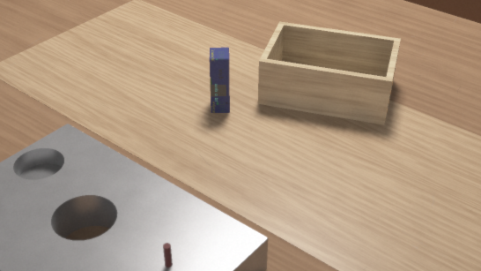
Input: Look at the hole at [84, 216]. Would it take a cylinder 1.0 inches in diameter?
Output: Yes
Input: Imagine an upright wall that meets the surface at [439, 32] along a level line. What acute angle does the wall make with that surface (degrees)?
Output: 90
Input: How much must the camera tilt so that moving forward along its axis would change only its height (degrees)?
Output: 53
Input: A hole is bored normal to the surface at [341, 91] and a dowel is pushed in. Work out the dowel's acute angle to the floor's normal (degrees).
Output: 90
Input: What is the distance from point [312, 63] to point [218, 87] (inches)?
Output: 5.0
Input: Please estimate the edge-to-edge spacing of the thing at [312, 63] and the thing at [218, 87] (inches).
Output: 1.1
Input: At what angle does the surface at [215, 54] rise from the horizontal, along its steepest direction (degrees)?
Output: 1
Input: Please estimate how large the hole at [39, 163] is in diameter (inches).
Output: 1.6
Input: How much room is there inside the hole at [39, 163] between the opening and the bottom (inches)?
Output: 0.6
